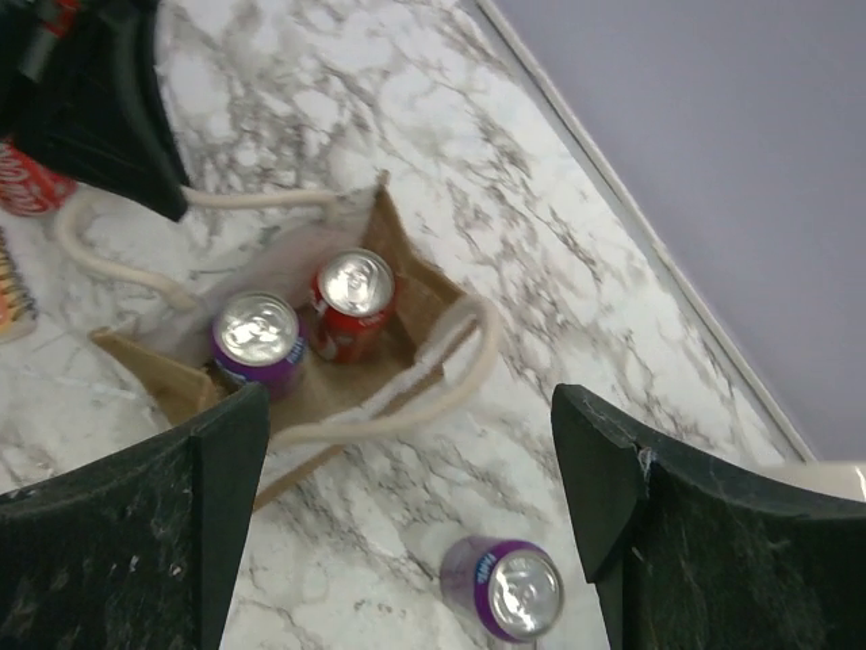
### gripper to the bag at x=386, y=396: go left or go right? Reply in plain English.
To reach the bag at x=386, y=396, the hand has to go left.

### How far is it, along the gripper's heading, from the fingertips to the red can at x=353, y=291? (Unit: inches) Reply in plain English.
Along the tool axis, the red can at x=353, y=291 sits beyond the tool tip by 7.3 inches.

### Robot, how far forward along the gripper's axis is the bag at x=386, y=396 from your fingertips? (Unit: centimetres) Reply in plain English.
Measured along the approach axis, the fingertips are short of the bag at x=386, y=396 by 17.5 centimetres.

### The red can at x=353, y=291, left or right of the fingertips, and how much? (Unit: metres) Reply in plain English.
The lateral shift required before the jaws line up with the red can at x=353, y=291 is 0.050 metres left.

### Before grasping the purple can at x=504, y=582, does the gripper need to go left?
No.

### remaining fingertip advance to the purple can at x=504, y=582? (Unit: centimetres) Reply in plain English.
Looking down the gripper's axis, the fingertips are behind the purple can at x=504, y=582 by 1.1 centimetres.

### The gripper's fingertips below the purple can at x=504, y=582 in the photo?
No.

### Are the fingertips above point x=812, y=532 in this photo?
Yes.

